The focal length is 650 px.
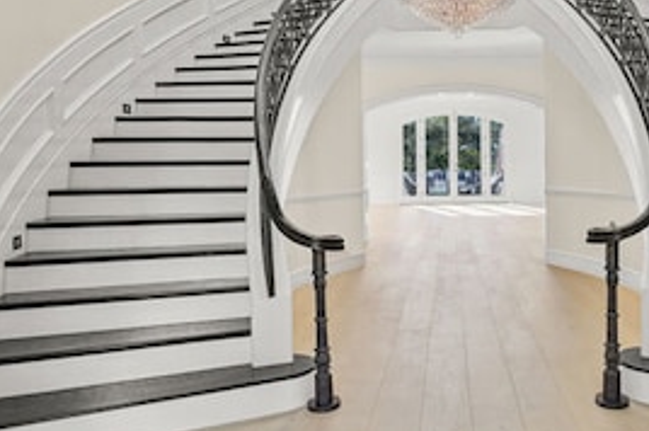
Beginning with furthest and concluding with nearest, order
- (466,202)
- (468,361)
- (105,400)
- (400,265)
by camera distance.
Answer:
(466,202) → (400,265) → (468,361) → (105,400)

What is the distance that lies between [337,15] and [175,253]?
278 centimetres

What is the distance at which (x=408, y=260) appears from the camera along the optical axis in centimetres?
816

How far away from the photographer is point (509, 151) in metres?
16.7

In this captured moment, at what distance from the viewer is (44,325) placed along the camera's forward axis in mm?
3844

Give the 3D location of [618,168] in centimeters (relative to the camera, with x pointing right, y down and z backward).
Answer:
(312, -49, -641)

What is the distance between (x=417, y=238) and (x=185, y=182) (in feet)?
19.3

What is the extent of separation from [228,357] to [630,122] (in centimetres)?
310

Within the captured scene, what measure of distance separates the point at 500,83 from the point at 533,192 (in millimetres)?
4067

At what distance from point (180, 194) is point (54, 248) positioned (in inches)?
31.1

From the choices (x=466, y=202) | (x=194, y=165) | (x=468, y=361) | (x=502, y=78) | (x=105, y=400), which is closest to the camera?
(x=105, y=400)

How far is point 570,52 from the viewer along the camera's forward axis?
18.3ft

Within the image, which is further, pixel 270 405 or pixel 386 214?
pixel 386 214

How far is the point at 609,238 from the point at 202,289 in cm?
229

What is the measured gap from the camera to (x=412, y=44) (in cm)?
1127

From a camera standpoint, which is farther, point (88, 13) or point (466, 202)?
point (466, 202)

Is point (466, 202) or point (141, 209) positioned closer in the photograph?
point (141, 209)

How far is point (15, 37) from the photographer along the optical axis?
416cm

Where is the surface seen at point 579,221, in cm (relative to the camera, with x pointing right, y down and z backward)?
(288, 7, -692)

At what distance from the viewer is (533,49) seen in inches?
475

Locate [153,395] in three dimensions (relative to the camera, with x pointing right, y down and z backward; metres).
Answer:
(-0.76, 0.84, -3.39)

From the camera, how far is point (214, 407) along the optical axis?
11.3 ft

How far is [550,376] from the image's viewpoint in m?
3.70
